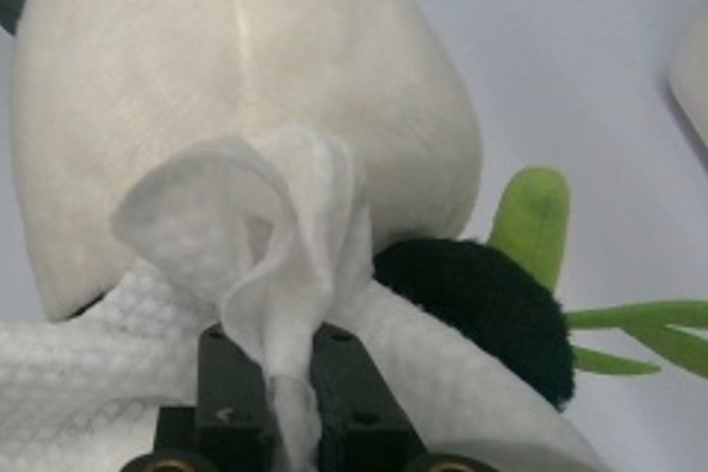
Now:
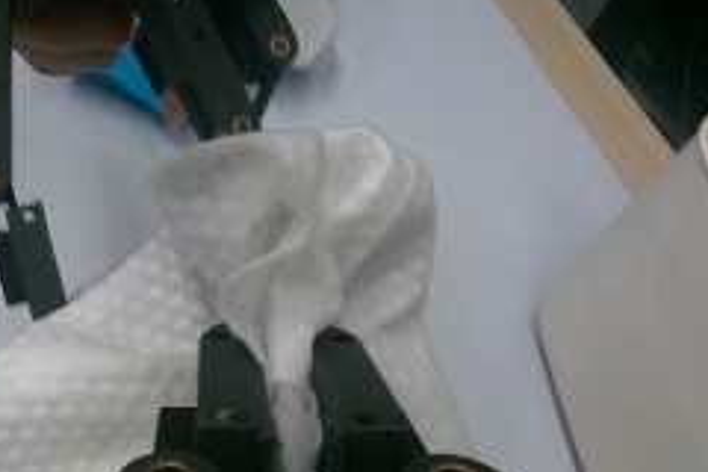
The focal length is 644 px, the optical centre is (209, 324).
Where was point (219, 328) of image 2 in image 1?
moved
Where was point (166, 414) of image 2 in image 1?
on the gripper
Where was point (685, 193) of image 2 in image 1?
out of view
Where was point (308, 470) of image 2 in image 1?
moved
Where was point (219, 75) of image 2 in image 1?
out of view
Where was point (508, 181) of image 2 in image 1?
out of view
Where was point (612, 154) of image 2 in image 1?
out of view
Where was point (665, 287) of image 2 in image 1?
out of view
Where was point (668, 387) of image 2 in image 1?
out of view
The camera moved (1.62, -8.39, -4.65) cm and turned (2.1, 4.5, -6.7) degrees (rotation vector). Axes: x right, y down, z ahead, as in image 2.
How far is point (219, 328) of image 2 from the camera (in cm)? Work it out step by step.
Same point in image 1: it moved, so can't triangulate
Depth by eye ≈ 11.3 cm
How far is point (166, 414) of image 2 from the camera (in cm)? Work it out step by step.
Same point in image 1: it moves with the camera, so can't triangulate
Depth by eye ≈ 9.3 cm
